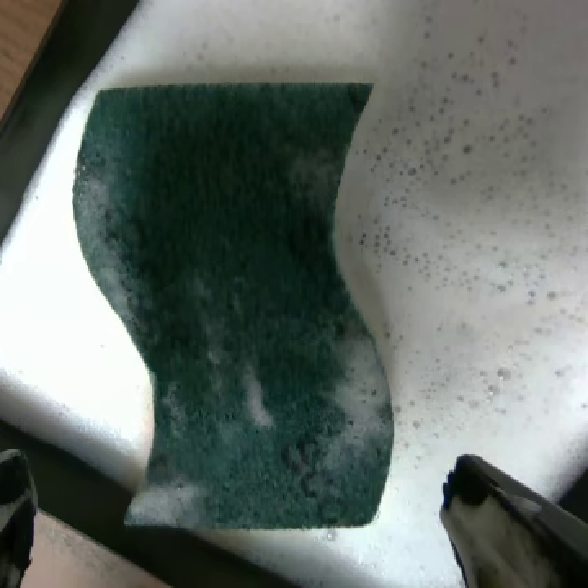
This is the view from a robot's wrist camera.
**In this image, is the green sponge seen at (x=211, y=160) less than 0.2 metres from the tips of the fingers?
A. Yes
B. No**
A. Yes

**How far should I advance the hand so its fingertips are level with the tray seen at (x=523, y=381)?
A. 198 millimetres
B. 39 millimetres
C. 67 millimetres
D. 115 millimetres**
C. 67 millimetres

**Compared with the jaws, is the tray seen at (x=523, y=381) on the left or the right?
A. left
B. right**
B. right

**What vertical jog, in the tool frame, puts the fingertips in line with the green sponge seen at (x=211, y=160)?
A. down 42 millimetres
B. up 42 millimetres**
B. up 42 millimetres

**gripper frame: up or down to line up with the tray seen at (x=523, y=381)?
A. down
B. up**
A. down

